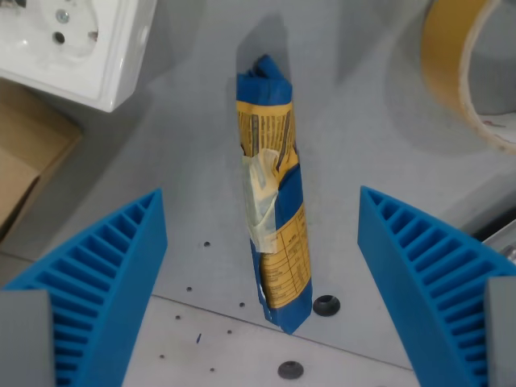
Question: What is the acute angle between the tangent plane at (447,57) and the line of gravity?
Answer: 1 degree.

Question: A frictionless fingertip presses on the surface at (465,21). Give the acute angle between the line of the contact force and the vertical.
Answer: 89 degrees.

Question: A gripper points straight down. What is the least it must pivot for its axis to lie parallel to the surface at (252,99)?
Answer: 38 degrees.

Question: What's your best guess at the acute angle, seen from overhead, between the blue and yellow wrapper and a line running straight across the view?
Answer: 84 degrees.

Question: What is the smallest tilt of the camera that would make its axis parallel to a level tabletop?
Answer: 64 degrees.

